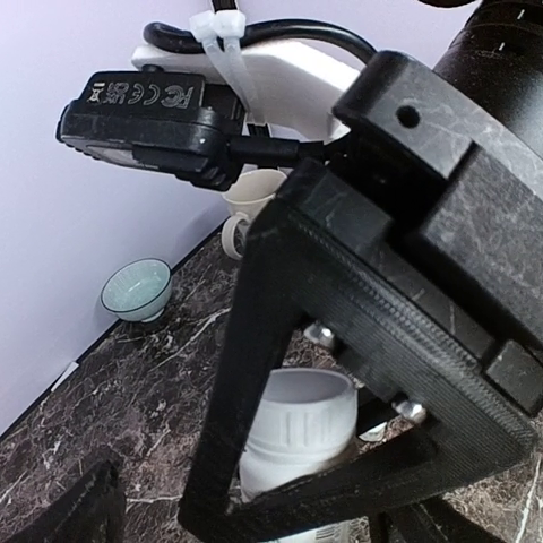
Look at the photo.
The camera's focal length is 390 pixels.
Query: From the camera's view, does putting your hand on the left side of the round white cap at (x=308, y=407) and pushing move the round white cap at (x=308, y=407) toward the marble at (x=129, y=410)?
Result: no
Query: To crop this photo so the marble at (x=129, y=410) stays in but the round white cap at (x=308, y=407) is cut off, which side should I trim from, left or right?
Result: right
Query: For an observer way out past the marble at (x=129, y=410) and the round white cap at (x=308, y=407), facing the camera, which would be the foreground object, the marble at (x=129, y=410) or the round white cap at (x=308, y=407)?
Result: the marble
